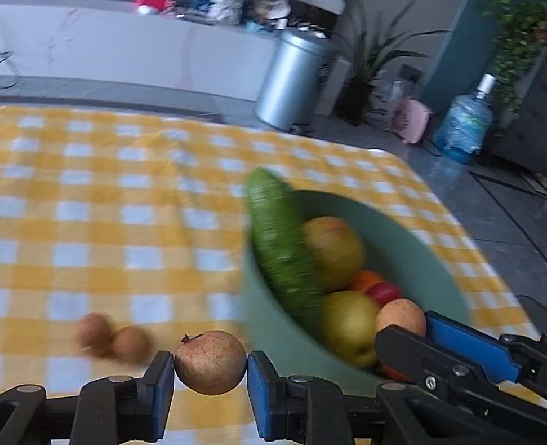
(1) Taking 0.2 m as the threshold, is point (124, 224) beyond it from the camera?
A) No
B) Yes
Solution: B) Yes
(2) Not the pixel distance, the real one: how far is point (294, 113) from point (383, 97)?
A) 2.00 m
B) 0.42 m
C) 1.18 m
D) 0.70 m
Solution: D) 0.70 m
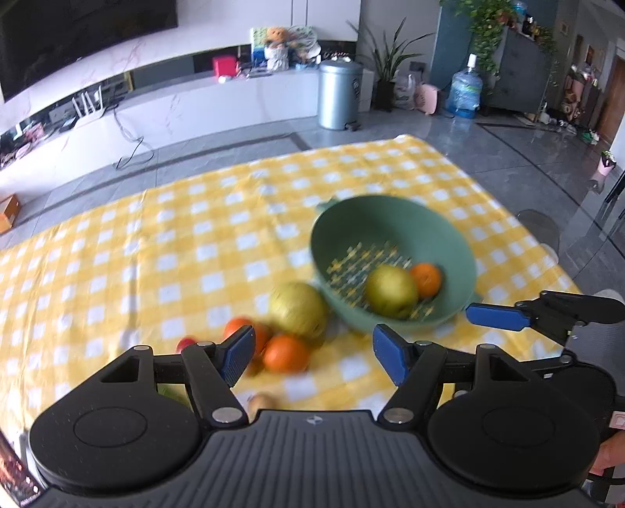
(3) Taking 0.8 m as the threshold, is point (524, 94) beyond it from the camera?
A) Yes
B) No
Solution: A) Yes
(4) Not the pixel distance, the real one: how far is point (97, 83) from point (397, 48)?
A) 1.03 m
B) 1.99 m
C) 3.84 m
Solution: B) 1.99 m
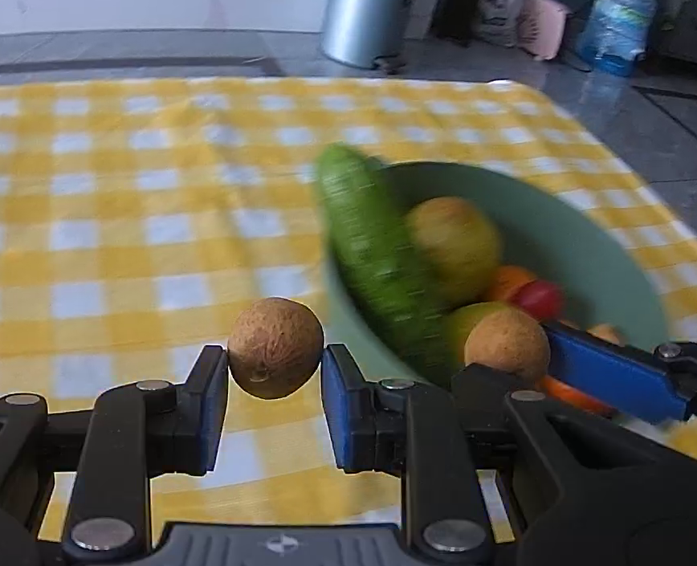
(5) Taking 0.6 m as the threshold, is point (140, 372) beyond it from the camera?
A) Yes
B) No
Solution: B) No
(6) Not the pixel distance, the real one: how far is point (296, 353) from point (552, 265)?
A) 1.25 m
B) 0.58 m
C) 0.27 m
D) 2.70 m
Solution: C) 0.27 m
